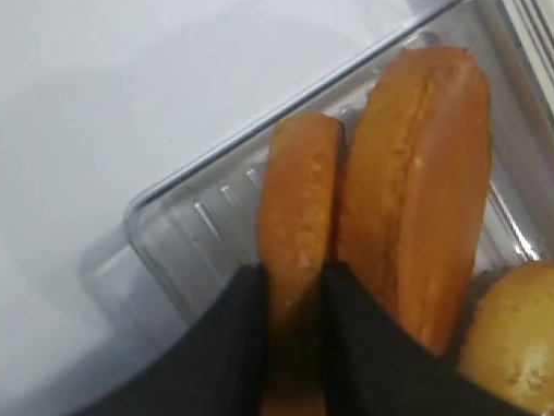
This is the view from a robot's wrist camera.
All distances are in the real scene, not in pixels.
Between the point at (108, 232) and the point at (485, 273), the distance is 6in.
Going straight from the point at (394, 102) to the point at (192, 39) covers 4in.
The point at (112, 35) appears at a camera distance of 7in.
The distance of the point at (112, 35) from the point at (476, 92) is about 5in.
